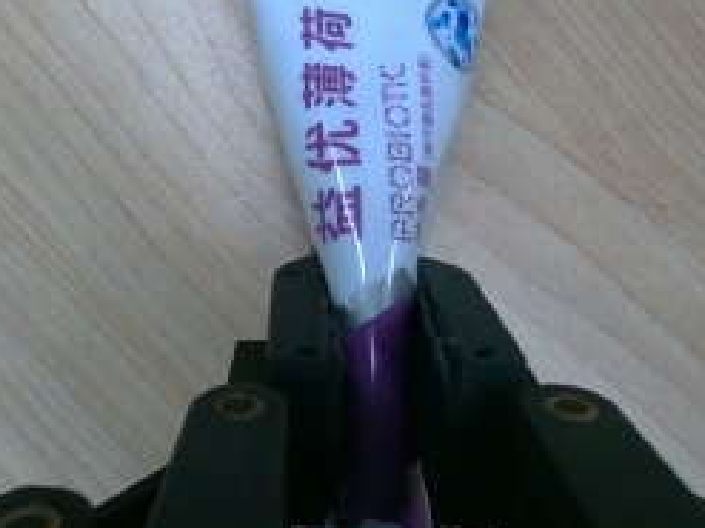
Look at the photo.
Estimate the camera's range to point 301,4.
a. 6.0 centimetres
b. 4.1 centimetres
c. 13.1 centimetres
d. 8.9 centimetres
d.
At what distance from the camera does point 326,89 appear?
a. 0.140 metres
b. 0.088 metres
b.
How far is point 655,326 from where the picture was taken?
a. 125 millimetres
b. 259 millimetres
a.
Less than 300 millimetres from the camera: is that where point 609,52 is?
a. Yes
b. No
a.
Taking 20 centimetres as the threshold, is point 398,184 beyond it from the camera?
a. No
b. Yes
a.
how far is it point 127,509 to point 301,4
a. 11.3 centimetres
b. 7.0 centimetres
b.
